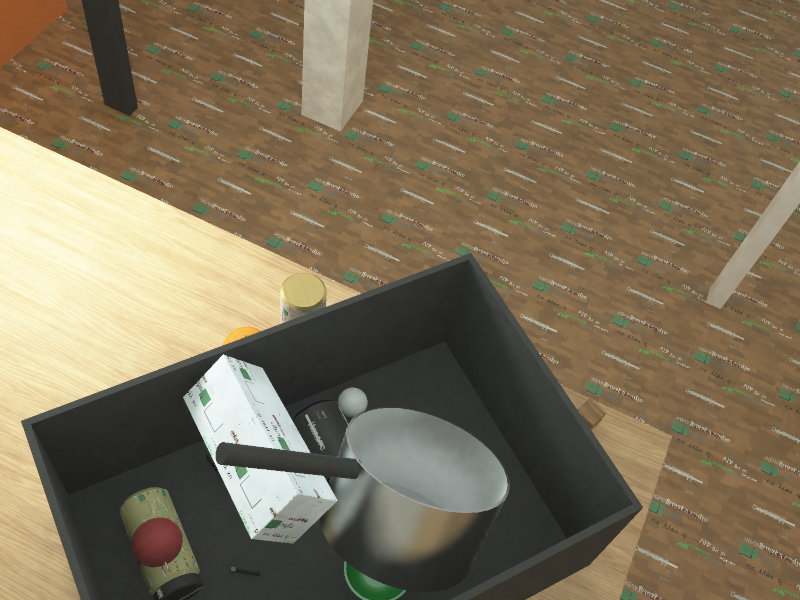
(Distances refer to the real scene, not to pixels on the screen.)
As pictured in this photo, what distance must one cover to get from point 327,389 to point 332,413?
0.335 feet

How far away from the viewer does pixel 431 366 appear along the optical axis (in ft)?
4.476

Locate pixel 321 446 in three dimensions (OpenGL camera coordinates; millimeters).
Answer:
(-105, -196, -1197)

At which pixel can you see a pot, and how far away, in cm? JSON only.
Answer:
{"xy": [389, 518], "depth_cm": 95.7}

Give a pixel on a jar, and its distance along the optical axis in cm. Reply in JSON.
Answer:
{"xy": [182, 566], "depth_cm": 109.7}

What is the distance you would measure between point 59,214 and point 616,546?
39.33 inches

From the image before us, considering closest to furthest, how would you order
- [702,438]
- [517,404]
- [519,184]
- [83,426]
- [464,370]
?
[83,426] → [517,404] → [464,370] → [702,438] → [519,184]

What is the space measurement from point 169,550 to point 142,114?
6.588 feet

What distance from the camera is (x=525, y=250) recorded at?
2.656 m

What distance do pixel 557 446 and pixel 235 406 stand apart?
0.422 m

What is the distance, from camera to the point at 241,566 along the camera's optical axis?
1.167 m

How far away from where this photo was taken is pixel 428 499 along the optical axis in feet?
3.792

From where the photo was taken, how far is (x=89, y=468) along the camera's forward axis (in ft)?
3.815

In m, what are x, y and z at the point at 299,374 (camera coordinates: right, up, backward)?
(-0.139, -0.103, -1.240)

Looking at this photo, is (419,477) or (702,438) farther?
(702,438)

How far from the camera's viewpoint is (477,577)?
3.914 ft

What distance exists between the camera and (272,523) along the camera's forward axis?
38.06 inches

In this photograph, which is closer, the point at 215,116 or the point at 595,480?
the point at 595,480

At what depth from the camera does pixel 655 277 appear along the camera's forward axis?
2.654 m
